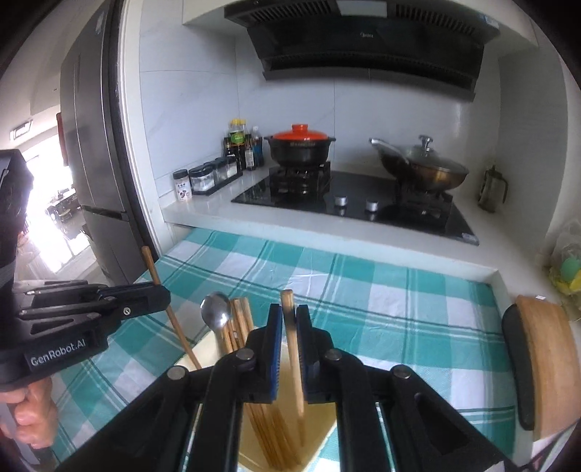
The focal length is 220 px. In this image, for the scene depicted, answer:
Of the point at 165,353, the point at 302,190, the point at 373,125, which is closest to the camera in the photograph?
the point at 165,353

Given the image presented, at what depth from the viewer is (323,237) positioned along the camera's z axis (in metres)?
0.515

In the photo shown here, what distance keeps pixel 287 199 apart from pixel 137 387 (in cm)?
61.2

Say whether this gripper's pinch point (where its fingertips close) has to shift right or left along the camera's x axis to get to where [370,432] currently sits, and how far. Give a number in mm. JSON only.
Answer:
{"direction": "right", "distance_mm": 21}

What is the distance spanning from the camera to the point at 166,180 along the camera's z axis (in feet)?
2.234

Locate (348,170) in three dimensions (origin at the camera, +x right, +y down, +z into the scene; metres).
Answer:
(0.280, -0.367, 0.948)

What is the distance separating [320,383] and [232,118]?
44.62 inches

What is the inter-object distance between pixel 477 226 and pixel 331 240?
52.2 centimetres

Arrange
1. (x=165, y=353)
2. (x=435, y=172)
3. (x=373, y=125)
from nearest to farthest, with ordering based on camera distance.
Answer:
(x=165, y=353) → (x=435, y=172) → (x=373, y=125)

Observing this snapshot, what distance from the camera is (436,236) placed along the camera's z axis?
48.4 cm

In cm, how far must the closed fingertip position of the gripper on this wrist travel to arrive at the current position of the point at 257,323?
27.5

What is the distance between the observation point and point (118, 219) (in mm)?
772

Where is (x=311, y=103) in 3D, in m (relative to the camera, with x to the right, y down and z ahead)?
(0.110, -0.660, 0.835)

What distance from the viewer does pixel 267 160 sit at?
3.436 feet

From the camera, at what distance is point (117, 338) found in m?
0.333

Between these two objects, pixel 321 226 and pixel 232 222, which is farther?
pixel 232 222

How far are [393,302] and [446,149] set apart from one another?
0.783m

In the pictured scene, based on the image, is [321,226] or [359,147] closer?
[321,226]

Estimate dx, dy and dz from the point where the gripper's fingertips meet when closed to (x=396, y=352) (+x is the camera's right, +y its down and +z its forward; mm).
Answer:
(181, 131, 181)

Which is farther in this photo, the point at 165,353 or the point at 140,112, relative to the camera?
the point at 140,112

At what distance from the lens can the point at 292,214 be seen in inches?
23.48

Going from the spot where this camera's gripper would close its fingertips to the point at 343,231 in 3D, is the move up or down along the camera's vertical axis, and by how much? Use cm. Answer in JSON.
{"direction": "up", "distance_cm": 8.2}

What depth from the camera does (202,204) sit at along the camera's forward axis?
0.690 metres

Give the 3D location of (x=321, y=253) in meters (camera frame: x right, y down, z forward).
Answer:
(0.083, 0.006, 0.524)

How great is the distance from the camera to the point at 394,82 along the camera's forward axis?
643 mm

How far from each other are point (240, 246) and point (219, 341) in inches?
14.11

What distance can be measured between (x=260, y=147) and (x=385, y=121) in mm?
589
